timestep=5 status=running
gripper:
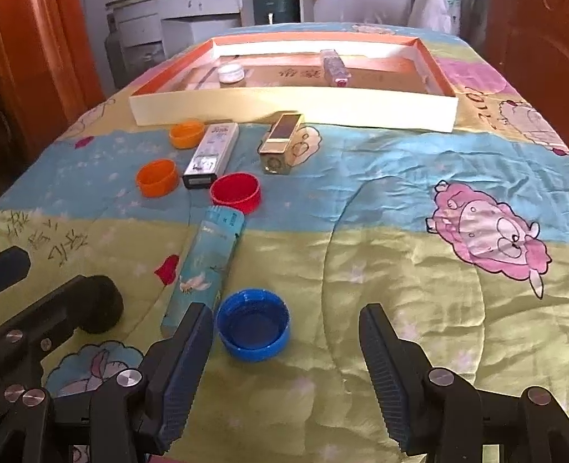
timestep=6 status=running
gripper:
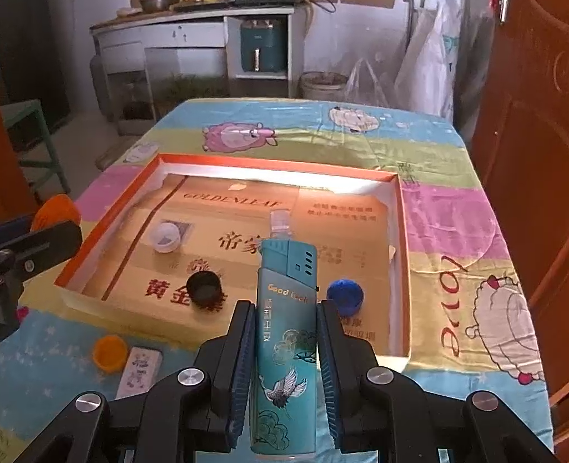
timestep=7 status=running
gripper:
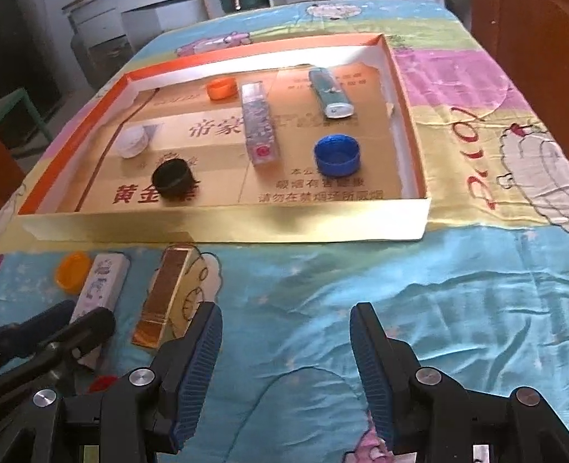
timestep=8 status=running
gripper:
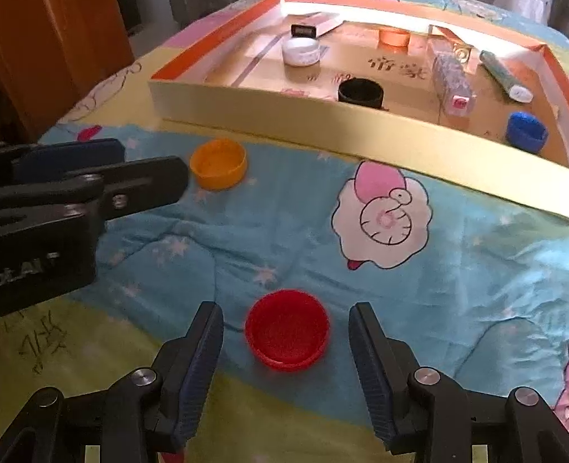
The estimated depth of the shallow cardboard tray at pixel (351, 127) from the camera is seventeen centimetres.
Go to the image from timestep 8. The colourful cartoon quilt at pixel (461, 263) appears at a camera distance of fourteen centimetres.
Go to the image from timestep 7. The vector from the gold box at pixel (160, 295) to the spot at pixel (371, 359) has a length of twelve centimetres.
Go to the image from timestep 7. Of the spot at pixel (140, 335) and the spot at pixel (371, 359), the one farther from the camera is the spot at pixel (140, 335).
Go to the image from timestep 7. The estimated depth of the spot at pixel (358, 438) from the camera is twelve centimetres.
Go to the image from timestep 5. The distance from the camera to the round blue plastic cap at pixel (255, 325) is fourteen centimetres.
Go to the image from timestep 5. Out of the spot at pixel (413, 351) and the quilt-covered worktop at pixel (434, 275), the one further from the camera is the quilt-covered worktop at pixel (434, 275).
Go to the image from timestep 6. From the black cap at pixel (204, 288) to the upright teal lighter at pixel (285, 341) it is eighteen centimetres.
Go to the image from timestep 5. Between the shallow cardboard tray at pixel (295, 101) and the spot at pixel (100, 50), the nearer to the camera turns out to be the shallow cardboard tray at pixel (295, 101).
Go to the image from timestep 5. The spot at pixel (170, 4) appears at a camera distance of one hundred fifty-two centimetres.
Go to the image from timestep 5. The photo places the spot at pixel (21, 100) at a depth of twenty-seven centimetres.
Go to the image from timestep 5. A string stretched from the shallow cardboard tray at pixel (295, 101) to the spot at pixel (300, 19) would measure one hundred sixty-eight centimetres.
